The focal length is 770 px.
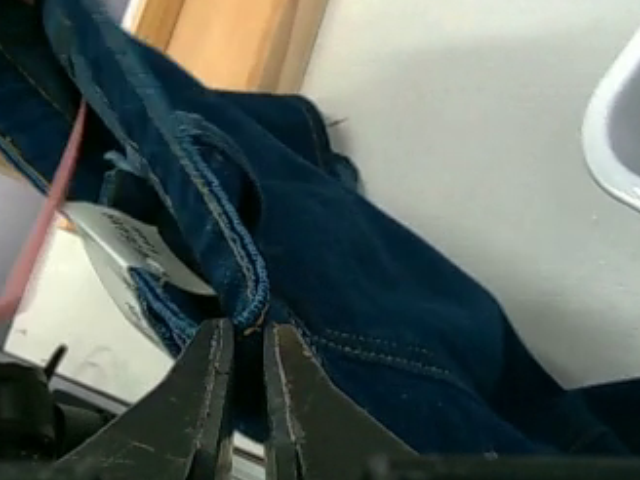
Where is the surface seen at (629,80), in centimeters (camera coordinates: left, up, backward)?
(-13.3, 6.9, -34.3)

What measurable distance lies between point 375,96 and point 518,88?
12.9 centimetres

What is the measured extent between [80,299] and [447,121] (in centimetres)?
45.1

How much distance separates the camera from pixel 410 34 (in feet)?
2.175

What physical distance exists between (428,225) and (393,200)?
0.136ft

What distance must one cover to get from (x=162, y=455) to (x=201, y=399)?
2.0 centimetres

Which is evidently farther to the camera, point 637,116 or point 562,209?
point 562,209

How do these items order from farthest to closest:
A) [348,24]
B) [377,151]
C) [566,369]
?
[348,24] > [377,151] > [566,369]

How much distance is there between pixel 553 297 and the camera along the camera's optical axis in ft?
1.680

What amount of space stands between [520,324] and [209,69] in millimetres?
451

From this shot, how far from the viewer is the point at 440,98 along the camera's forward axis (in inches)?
24.44

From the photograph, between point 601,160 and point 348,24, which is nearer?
point 601,160

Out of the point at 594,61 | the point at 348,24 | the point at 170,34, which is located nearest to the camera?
the point at 594,61

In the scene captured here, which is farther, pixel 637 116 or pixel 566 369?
pixel 566 369

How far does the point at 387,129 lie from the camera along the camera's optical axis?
2.112 feet

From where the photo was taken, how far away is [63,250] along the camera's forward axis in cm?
87.8

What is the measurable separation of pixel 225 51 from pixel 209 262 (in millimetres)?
672

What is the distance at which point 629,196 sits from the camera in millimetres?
326

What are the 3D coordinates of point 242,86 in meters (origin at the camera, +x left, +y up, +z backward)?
(0.078, 0.153, -0.766)

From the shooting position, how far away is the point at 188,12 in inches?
34.24

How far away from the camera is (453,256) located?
0.566 metres

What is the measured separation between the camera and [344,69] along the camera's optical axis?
0.698 m

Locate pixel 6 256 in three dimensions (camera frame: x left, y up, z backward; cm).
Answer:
(39.1, -2.1, -92.8)
